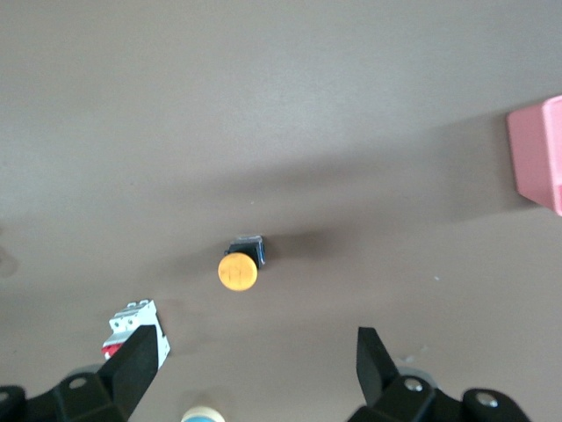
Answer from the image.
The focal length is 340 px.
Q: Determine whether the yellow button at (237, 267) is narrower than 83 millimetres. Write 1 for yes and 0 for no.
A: 1
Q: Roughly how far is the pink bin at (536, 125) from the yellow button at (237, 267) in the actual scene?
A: 310 millimetres
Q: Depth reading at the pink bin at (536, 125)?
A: 310 millimetres
